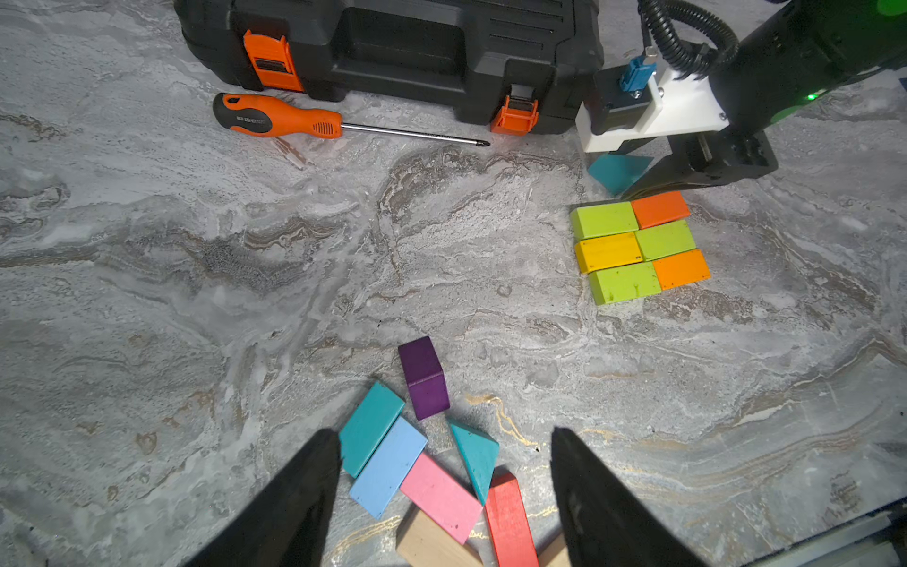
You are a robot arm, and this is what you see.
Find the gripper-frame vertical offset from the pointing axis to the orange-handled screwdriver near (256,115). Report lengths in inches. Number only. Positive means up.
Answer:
3
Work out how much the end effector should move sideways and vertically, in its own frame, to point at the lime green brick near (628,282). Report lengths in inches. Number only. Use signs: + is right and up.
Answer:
[7, -2]
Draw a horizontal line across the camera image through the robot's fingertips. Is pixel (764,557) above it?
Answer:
Nope.
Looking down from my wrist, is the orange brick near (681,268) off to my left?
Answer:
Nope.
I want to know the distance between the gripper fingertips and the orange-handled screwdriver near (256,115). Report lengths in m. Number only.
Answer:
0.31
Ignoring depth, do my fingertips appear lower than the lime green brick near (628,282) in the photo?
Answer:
Yep.
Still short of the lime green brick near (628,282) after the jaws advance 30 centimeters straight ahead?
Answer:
Nope.
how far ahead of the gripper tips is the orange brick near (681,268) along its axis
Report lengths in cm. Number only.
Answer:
21
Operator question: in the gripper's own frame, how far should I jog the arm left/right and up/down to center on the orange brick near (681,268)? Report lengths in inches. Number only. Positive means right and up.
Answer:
[9, -2]
